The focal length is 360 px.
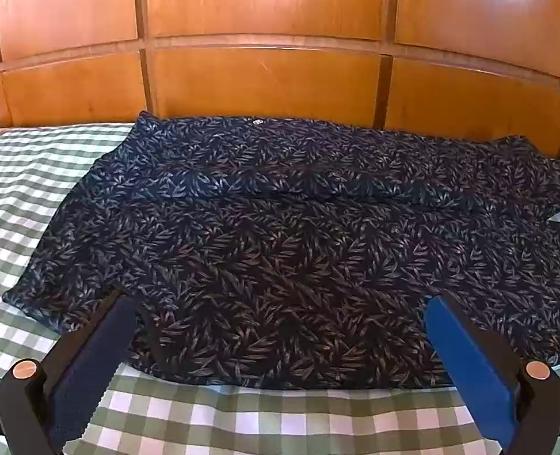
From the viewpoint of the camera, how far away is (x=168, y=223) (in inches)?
13.85

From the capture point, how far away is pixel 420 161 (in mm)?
438

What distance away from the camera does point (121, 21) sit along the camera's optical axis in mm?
486

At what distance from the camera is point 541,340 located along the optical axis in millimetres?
224

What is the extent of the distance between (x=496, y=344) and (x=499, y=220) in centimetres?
32.2

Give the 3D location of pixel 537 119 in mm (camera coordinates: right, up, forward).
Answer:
(467, 185, 500)

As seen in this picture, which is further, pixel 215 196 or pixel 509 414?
pixel 215 196

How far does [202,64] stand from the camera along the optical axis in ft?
1.744

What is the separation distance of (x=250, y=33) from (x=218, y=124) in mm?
155

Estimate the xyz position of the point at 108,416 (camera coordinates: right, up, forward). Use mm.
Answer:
(-112, -127, 193)

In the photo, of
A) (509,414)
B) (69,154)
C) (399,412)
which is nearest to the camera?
(509,414)

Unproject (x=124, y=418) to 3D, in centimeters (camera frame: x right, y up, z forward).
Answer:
(-10.0, -12.6, 19.3)

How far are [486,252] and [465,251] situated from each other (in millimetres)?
22

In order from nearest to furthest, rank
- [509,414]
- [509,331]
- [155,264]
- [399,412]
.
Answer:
[509,414], [399,412], [509,331], [155,264]

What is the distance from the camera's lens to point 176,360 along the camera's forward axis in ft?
0.716

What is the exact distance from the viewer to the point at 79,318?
0.247 meters

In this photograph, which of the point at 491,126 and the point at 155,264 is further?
the point at 491,126

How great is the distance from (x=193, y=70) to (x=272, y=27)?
15.1 cm

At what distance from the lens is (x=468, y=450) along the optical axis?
0.172m

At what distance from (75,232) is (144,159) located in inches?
5.49

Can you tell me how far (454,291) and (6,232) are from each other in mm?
478

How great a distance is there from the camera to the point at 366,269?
11.67 inches

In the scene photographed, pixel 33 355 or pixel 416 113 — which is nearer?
pixel 33 355
